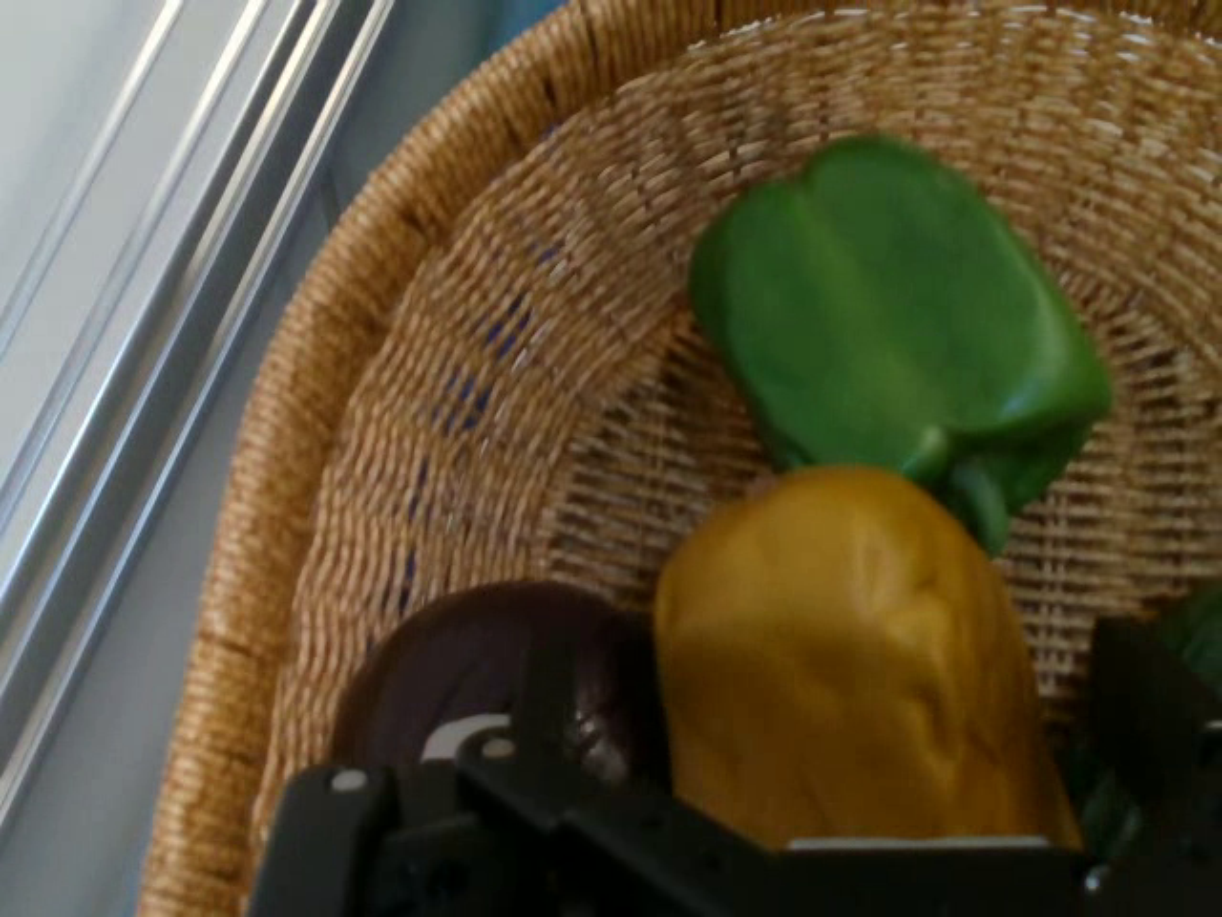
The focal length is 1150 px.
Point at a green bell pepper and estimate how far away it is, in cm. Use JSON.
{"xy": [896, 325], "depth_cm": 22.3}
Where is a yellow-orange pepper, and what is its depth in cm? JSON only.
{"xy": [839, 633], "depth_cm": 17.6}
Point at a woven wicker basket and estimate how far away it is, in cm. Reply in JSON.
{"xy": [287, 440], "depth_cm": 24.1}
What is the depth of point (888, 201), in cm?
23.2
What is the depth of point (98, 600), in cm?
38.8
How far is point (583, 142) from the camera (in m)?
0.27
